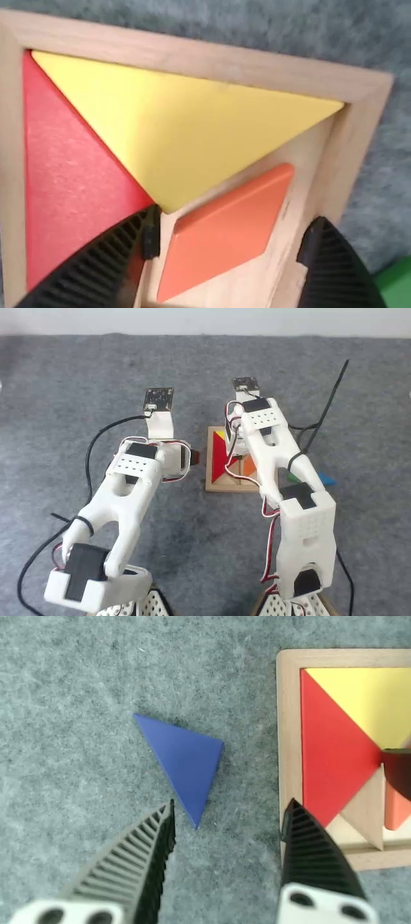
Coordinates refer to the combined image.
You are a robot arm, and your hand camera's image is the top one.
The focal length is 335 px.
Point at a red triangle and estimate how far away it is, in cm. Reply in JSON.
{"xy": [68, 193], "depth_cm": 11.9}
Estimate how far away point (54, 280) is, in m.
0.085
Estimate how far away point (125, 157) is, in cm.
11.3
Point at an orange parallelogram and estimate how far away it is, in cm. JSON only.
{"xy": [224, 229], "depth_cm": 12.3}
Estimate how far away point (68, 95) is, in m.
0.106
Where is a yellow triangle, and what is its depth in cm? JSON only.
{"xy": [180, 141], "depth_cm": 11.0}
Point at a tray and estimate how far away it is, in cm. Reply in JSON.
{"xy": [5, 132], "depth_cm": 11.2}
